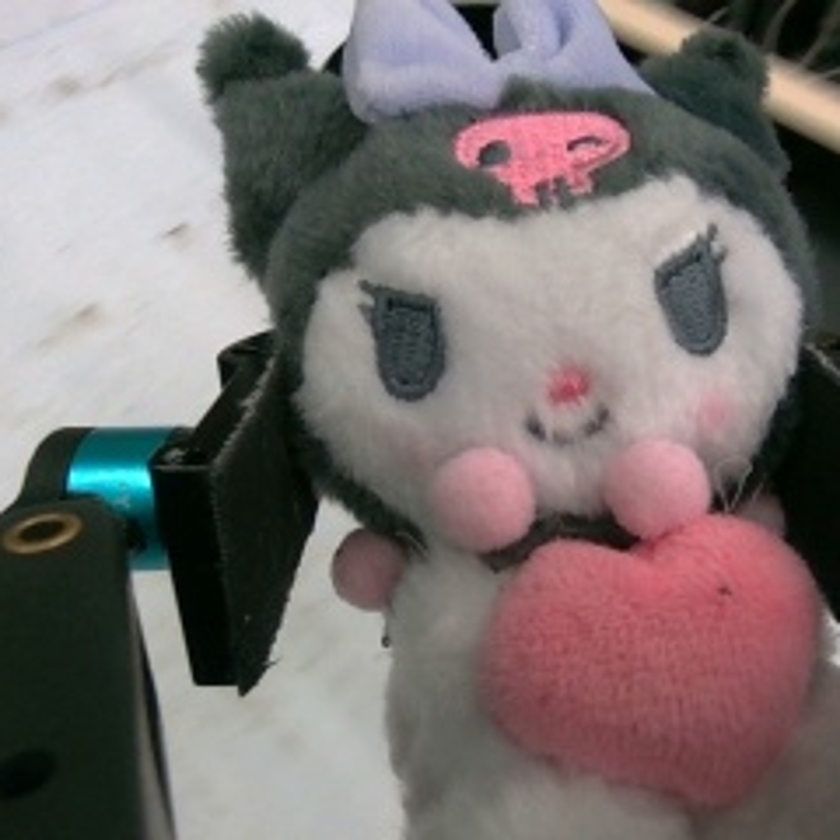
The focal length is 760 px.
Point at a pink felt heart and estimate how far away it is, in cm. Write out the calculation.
Location: (663, 656)
Edge pixels: (497, 599), (807, 687)
Apparent span = √((807 - 497)² + (687 - 599)²) = 322 px
Physical span ≈ 3.1 cm
Depth = focal length · physical span / apparent span = 760 · 3.1 / 322 = 7.3 cm
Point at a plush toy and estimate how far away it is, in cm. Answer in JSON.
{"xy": [540, 421], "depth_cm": 8.2}
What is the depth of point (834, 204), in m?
0.318
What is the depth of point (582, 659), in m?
0.071
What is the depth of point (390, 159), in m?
0.088
